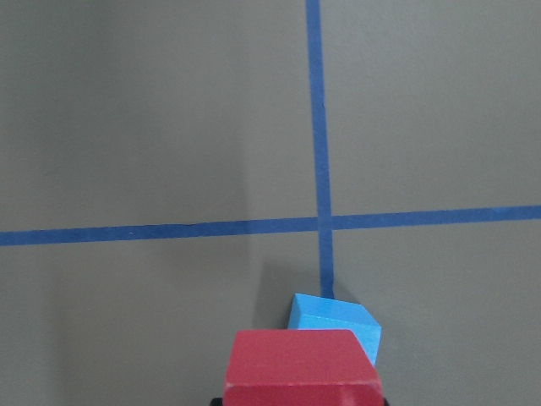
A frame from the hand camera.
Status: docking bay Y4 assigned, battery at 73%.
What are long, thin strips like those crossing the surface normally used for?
Marking out areas
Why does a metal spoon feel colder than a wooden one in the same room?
Metal conducts heat away from your hand faster than wood does.
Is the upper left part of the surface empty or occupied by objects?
The upper left part of the surface is empty.
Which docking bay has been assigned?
Y4
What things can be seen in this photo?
A red block, a blue block and blue lines on a grey surface
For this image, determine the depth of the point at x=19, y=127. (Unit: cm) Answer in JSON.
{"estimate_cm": 27.3}
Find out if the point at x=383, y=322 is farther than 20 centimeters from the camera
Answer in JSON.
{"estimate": true}
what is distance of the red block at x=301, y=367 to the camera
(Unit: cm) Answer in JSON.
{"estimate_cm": 14.1}
